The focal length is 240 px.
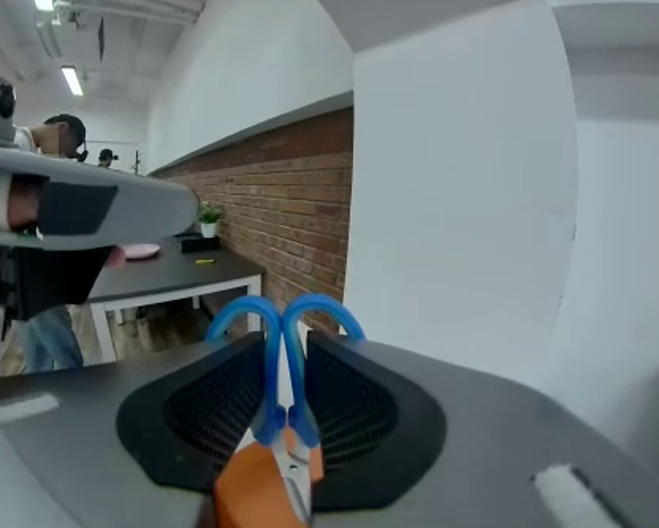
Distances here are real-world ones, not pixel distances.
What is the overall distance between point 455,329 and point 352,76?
0.613 m

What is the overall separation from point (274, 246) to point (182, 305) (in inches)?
67.97

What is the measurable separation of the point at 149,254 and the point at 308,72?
1.256m

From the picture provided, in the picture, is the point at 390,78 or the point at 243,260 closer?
the point at 390,78

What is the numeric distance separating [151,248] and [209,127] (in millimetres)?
834

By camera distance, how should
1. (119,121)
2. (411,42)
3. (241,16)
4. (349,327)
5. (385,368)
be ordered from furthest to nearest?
1. (119,121)
2. (241,16)
3. (411,42)
4. (349,327)
5. (385,368)

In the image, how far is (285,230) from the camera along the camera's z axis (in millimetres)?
1033

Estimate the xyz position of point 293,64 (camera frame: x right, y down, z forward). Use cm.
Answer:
(-10.0, -66.2, 60.9)

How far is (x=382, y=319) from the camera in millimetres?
521

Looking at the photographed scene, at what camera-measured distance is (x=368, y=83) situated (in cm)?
41.8

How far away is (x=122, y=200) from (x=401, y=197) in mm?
440

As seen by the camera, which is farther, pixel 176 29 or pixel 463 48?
pixel 176 29

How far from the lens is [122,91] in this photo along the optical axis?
257.5cm

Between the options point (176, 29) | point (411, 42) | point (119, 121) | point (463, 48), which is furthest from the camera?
point (119, 121)

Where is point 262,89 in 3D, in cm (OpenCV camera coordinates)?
(-25.3, -68.7, 74.8)

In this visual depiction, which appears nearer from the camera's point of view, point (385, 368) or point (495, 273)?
point (385, 368)

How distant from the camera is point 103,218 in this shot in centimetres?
6.4

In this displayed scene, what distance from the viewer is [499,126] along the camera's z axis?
291 millimetres

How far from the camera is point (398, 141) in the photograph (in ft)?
1.353

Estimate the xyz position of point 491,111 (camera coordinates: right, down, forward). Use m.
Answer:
(0.264, -0.219, 0.291)

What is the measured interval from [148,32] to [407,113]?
341.0cm

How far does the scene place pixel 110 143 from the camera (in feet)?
10.336

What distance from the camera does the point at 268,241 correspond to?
3.762 ft
